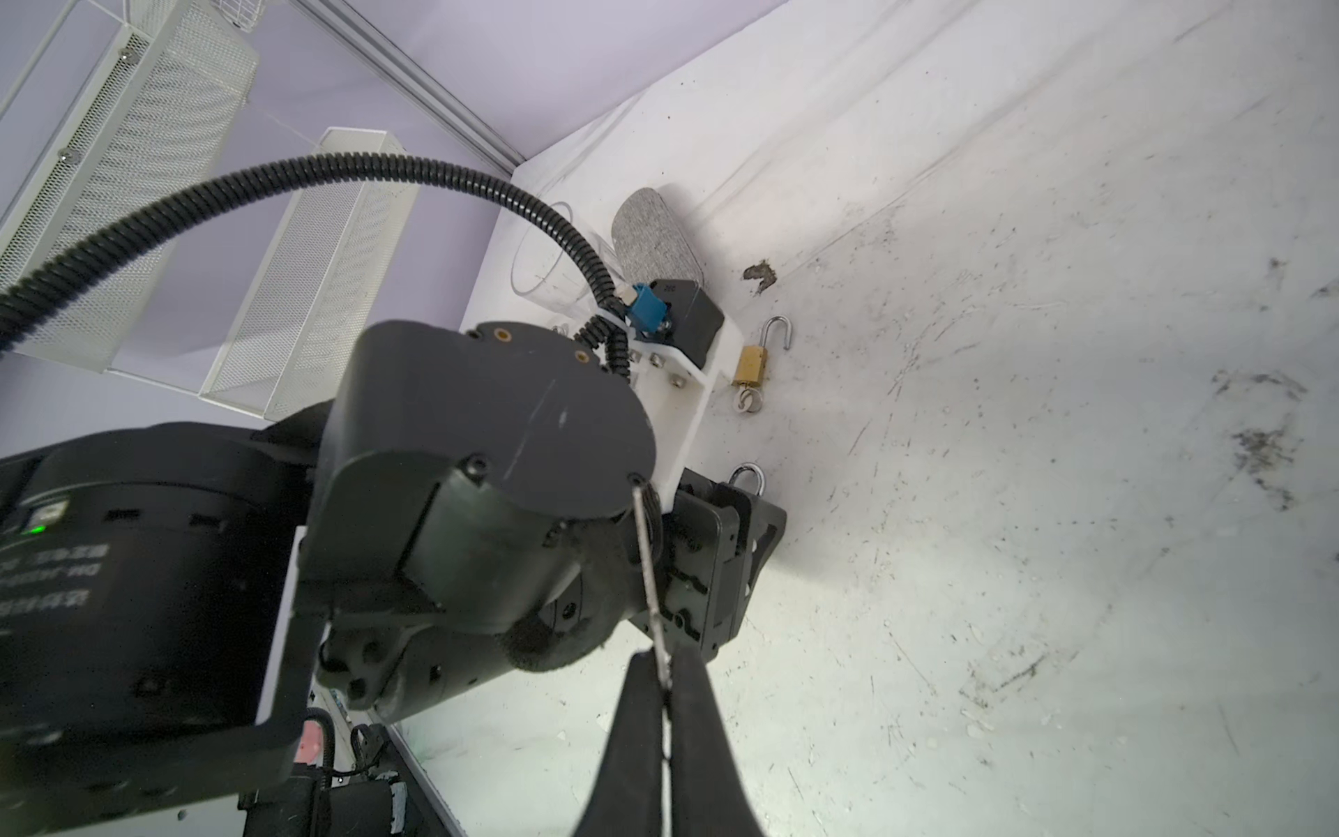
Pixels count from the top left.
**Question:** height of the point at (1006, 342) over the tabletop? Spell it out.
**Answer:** zero centimetres

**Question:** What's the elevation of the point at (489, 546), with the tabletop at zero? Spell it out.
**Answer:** twenty-one centimetres

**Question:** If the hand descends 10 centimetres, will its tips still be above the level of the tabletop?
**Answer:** yes

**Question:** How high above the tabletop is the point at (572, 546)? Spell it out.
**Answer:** nineteen centimetres

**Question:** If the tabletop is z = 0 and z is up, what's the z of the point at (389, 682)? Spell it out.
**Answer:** nineteen centimetres

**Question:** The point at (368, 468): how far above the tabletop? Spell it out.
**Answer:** twenty-three centimetres

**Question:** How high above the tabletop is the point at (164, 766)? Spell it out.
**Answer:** twenty-three centimetres

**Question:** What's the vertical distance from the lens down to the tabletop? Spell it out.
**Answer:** twenty-six centimetres

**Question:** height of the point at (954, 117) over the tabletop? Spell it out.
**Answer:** zero centimetres

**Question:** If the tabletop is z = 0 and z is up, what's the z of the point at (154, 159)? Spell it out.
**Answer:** thirty-three centimetres

